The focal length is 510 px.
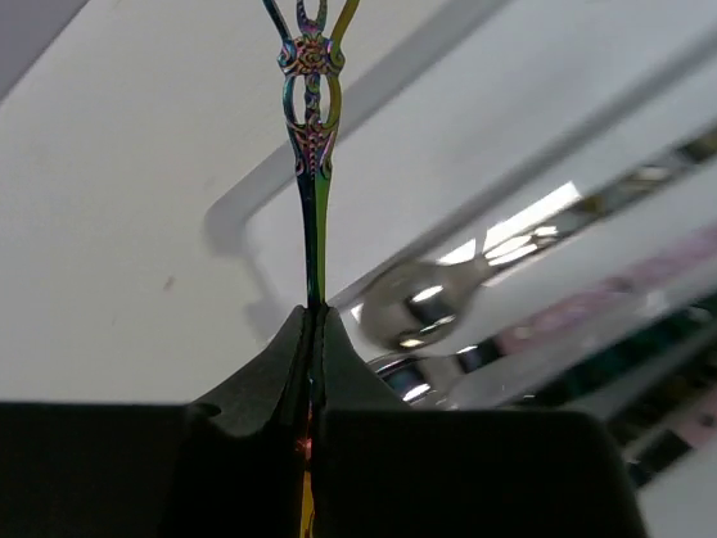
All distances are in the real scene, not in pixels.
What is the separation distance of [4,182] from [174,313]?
0.206 m

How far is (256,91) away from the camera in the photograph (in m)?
0.304

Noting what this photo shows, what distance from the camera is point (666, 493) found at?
0.221 m

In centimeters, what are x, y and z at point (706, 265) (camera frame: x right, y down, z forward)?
(14.5, -0.2, 21.4)

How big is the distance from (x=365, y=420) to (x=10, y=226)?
18.03 inches

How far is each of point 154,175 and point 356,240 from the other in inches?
6.14

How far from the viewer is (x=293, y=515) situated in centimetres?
7.3

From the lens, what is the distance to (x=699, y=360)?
20.9cm

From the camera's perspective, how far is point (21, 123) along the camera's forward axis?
387mm

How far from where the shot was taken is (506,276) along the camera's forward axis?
24.7cm

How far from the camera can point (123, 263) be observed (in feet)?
1.134

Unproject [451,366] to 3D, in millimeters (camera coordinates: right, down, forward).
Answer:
(46, 49, 253)

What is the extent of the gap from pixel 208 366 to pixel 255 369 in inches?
9.37

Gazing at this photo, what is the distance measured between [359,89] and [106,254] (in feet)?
0.711

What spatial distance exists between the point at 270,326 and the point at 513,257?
144mm

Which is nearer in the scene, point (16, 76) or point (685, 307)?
point (685, 307)

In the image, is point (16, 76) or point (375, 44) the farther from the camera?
point (16, 76)

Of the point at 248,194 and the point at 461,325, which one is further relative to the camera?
the point at 248,194

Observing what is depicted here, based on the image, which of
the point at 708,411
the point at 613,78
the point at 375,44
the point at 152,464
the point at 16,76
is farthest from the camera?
the point at 16,76

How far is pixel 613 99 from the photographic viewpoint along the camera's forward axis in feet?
0.752

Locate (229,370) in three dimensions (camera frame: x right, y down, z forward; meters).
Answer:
(-0.081, 0.064, 0.312)

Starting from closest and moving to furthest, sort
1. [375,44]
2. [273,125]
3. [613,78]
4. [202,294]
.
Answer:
[613,78]
[375,44]
[273,125]
[202,294]

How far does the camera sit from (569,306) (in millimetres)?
234
